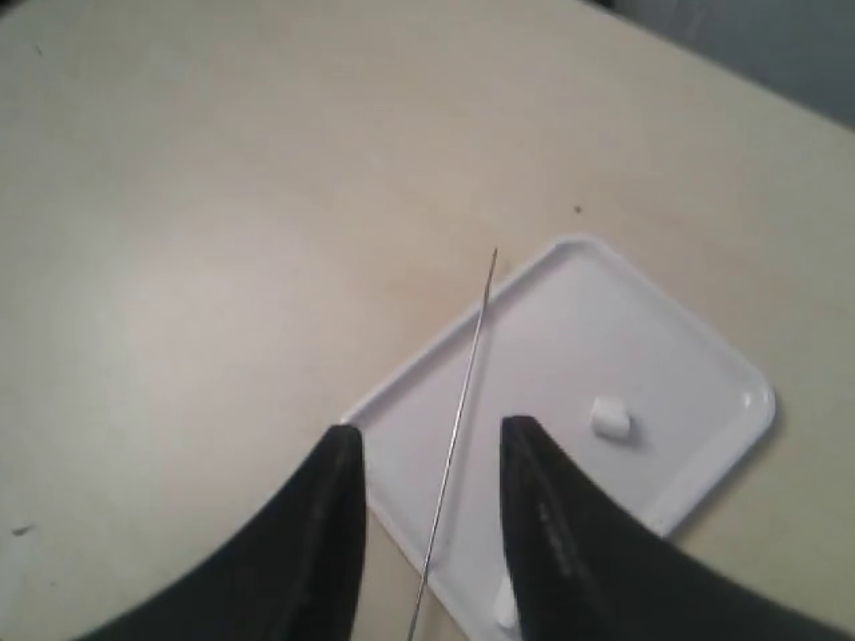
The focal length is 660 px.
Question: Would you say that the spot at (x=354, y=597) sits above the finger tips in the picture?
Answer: No

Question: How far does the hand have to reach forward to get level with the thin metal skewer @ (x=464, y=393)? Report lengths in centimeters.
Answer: 31.2cm

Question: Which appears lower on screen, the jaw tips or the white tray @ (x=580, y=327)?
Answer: The jaw tips

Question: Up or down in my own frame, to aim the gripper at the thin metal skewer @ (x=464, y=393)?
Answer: Down

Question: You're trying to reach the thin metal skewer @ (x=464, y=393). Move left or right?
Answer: Right

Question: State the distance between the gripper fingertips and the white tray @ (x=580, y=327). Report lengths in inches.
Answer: 15.2in

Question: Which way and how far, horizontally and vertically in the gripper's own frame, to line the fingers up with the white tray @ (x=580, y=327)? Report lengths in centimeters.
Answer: 11.7cm right, 12.2cm down

